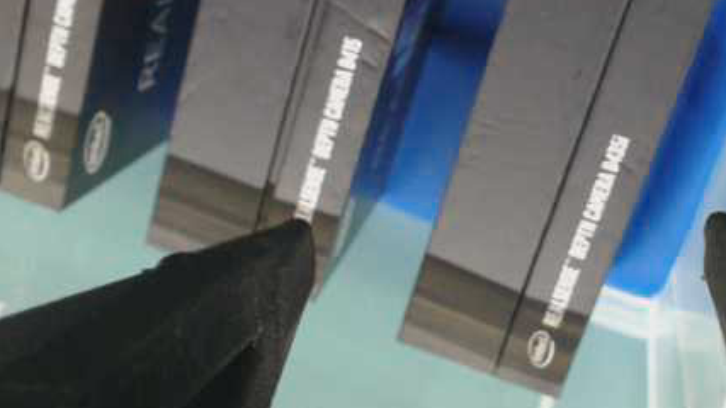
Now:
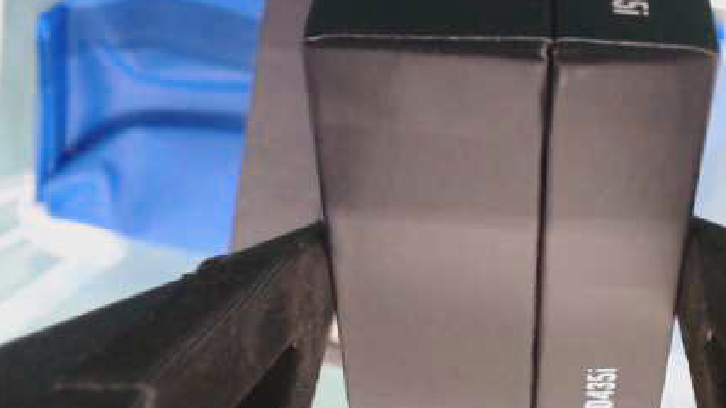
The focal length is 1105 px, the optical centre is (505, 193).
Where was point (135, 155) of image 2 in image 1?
hidden
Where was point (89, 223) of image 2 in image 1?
hidden
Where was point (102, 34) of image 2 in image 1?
out of view
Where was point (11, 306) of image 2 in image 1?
out of view
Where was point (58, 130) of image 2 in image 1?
out of view
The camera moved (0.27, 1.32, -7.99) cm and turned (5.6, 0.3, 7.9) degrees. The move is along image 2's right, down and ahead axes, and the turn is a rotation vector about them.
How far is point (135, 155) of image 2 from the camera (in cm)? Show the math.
Match in image 1: hidden, so can't triangulate
Depth ≈ 48.1 cm
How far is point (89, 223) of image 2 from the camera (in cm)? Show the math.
Match in image 1: hidden, so can't triangulate
Depth ≈ 49.2 cm
